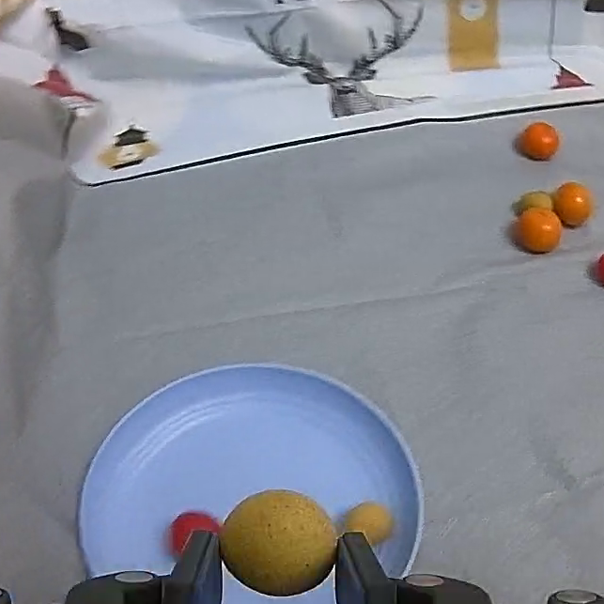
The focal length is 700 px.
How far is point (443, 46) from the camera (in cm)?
70.1
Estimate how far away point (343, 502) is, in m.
0.42
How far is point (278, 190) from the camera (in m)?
0.61
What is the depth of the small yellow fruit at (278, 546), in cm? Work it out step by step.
True size ≈ 2.2 cm
Endpoints: (278, 489), (278, 595)
Size in pixels = 595 - 489 = 106 px
Distance = focal length * true size / size in pixels = 700 * 2.2 / 106 = 14.5 cm
